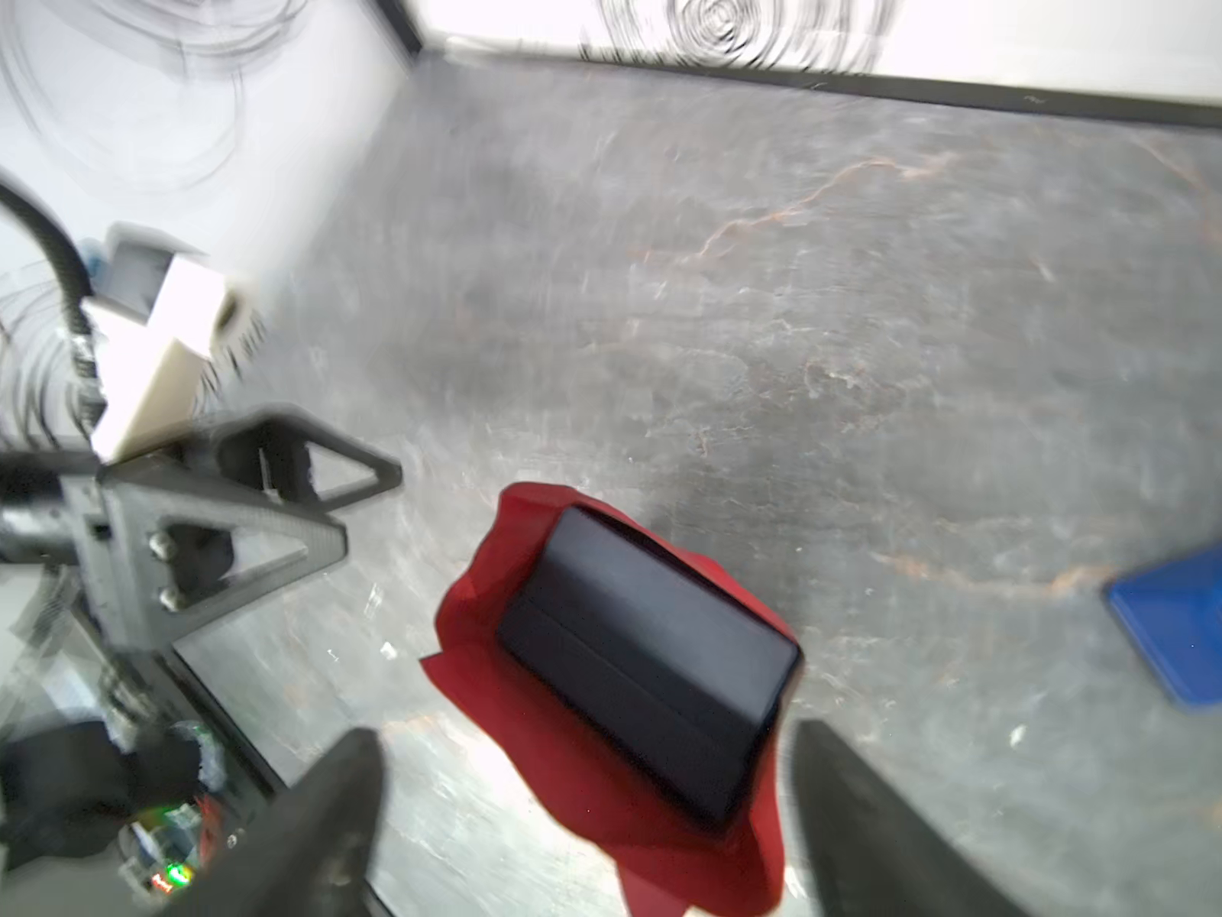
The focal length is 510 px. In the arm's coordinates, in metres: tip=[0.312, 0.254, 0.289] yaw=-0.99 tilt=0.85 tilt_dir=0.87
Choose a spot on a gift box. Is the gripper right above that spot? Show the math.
Gift box: at (645, 666)
Where the gripper would land: (690, 694)
Error right in the picture ≈ -0.019 m
Error up in the picture ≈ 0.010 m
Picture right, in the arm's axes = (cos(yaw), sin(yaw)) = (cos(-0.99), sin(-0.99)) = (0.549, -0.836)
Picture up, in the arm's axes = (-sin(yaw), cos(yaw)) = (0.836, 0.549)
Move = error right × picture right + error up × picture up = -0.019 × (0.549, -0.836) + 0.010 × (0.836, 0.549) = (-0.002, 0.021) m
Goal = tip + move = (0.312, 0.254) + (-0.002, 0.021) = (0.310, 0.275) m
Length of the move = √((-0.002)² + 0.021²) = 0.021 m
Lined up (within 0.02 m)? 0.021 ≥ 0.02, so no
